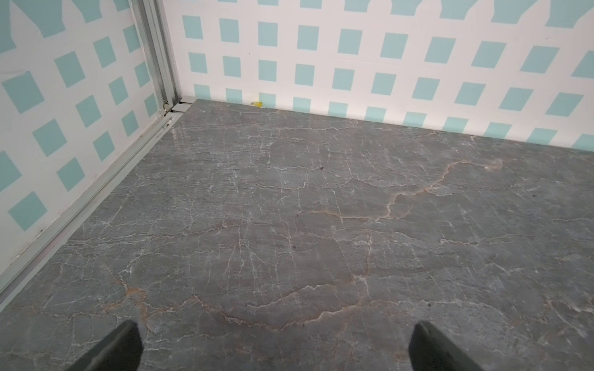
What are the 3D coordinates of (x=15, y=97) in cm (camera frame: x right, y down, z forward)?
(-27.6, -8.0, 23.9)

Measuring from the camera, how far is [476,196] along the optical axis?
1.022 ft

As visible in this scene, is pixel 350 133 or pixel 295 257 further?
pixel 350 133

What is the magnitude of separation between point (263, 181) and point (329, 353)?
0.565ft

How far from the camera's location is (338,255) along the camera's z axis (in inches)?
9.59

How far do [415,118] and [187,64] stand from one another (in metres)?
0.386

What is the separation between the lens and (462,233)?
27.3 cm

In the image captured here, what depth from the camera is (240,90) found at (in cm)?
45.8

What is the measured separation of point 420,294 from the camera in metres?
0.224

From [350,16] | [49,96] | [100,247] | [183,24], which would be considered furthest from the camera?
[183,24]

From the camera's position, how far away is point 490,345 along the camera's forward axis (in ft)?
0.662

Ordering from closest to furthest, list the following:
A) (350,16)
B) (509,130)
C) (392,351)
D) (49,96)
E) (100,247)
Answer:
(392,351), (100,247), (49,96), (350,16), (509,130)

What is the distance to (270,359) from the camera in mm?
180

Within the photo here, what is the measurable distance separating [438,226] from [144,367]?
0.272m

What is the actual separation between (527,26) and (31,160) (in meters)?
0.593

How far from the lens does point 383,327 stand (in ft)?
0.668

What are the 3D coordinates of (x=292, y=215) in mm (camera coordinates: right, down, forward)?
(-6, 28, 273)

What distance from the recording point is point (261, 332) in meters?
0.192

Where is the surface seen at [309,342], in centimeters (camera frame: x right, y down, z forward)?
(0.8, 10.3, 19.1)

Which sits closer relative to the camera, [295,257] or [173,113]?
[295,257]

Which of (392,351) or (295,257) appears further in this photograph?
(295,257)

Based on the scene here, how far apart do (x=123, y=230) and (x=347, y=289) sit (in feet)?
0.687

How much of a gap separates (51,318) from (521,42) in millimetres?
564
